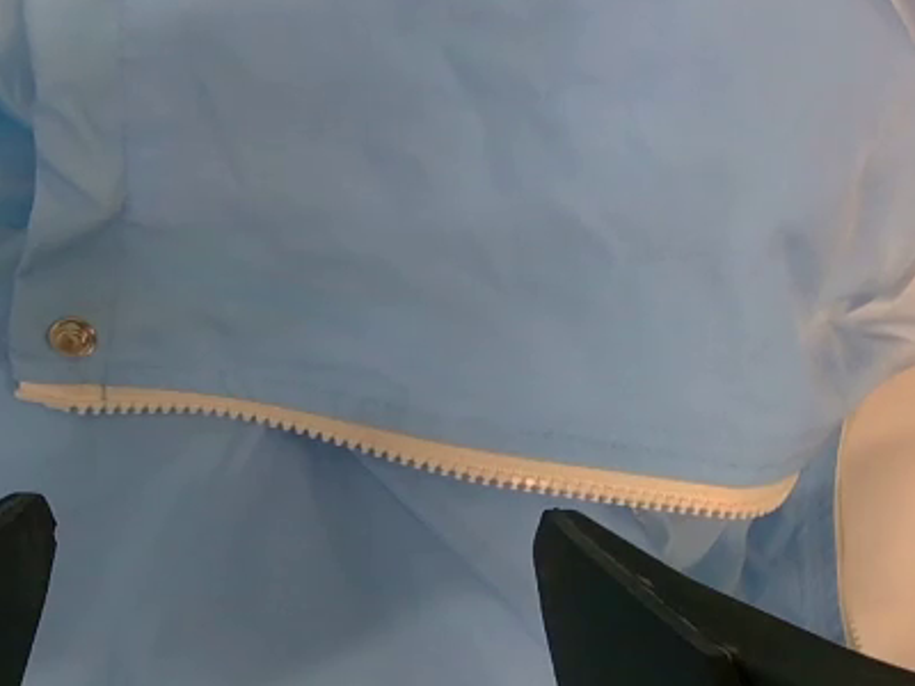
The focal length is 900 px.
### Robot self-check: advance 3.1 cm in gripper direction; still short of the metal snap located at (72, 339)? Return JSON.
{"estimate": true}

### Where is the metal snap located at (72, 339) left-right relative to the gripper fingers, and how far in cm? Return JSON. Count left as positive.
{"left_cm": 5.2}

